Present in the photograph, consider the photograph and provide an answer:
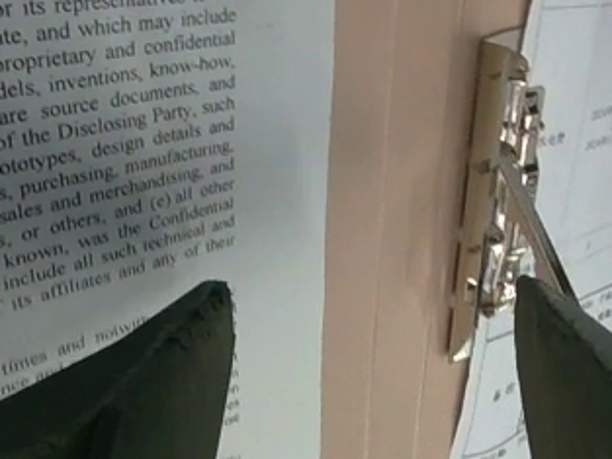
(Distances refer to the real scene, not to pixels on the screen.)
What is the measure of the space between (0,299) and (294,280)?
6.4 centimetres

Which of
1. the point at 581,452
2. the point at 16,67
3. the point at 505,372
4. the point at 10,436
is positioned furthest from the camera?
the point at 505,372

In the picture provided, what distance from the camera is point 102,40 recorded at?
130 mm

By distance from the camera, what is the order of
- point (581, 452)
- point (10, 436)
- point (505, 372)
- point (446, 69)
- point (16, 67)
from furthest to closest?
point (505, 372), point (446, 69), point (16, 67), point (581, 452), point (10, 436)

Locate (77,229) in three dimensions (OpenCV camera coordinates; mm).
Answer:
(-41, 0, 142)

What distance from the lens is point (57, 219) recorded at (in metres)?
0.139

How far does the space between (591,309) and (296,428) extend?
12.6cm

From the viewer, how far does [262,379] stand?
18.6 cm

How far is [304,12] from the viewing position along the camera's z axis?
0.151 metres

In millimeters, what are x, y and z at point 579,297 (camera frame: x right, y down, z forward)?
(95, 24, 259)

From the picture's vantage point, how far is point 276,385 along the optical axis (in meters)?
0.190

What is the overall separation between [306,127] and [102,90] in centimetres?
4.5

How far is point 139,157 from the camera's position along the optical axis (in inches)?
5.65

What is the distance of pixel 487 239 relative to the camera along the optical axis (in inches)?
8.15

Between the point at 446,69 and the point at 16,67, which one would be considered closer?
the point at 16,67

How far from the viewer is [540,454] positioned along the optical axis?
0.124m

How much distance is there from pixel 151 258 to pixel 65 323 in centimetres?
2.0

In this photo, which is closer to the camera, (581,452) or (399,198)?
(581,452)

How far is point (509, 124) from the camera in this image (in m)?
0.194

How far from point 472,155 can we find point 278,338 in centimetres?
6.8

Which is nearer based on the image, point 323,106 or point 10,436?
point 10,436

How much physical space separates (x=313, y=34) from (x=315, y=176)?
0.105 feet

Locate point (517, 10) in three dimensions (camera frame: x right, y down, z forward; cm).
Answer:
(5.3, -5.5, 18.6)
